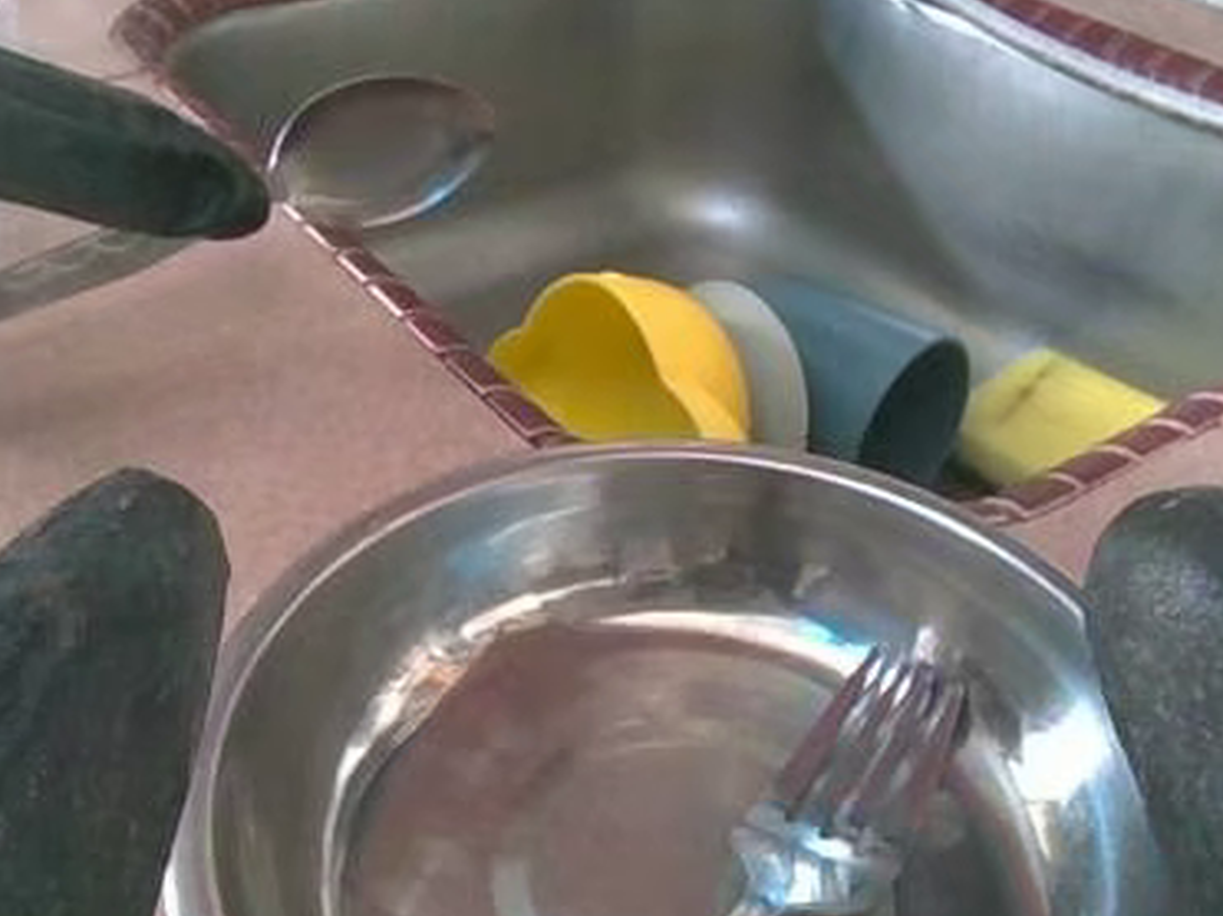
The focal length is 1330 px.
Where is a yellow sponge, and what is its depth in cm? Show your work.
Location: (1046, 410)
Opposite edges: (961, 449), (1108, 375)
Size in the image = sqrt((1108 - 961)^2 + (449 - 375)^2) = 165 px
Physical size: about 6.5 cm
Distance from the camera = focal length * physical size / size in the image = 1330 * 6.5 / 165 = 52.4 cm
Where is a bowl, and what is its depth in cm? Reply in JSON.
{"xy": [496, 723], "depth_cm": 21.8}
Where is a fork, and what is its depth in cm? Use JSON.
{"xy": [819, 845], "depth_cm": 20.2}
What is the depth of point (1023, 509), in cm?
27.5
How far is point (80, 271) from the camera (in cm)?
32.2
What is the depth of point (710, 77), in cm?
64.9
